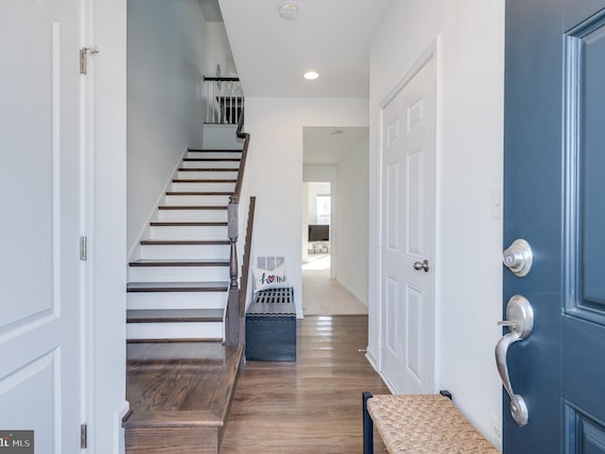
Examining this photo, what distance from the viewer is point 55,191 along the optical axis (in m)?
1.15

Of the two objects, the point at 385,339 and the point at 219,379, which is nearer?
the point at 219,379

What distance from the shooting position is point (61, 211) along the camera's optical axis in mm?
1174

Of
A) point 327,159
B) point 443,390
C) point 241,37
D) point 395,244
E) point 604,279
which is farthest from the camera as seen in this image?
point 327,159

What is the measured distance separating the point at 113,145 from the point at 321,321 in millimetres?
3250

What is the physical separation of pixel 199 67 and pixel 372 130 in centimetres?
412

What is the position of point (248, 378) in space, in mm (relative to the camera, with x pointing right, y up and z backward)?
(-414, -1169, -2624)

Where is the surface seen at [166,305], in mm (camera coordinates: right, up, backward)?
(-1180, -680, -2959)

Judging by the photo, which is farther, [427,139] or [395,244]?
[395,244]

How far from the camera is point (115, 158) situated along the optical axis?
1.54 m

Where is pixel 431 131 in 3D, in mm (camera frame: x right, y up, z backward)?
(684, 503, -1802)

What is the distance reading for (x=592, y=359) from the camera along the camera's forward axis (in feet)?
1.62

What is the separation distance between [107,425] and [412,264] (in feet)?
5.76

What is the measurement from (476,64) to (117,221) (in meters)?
1.68

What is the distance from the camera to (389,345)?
249 cm

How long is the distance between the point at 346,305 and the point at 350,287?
0.86m

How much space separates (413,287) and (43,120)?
1.91 metres

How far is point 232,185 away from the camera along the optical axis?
4283 mm

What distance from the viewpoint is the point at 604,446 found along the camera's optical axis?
48 cm

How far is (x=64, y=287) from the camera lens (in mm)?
1198

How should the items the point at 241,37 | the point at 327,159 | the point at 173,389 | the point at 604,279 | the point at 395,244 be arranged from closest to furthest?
the point at 604,279 → the point at 173,389 → the point at 395,244 → the point at 241,37 → the point at 327,159

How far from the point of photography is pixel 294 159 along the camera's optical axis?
4351mm

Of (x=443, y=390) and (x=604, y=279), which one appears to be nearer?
(x=604, y=279)
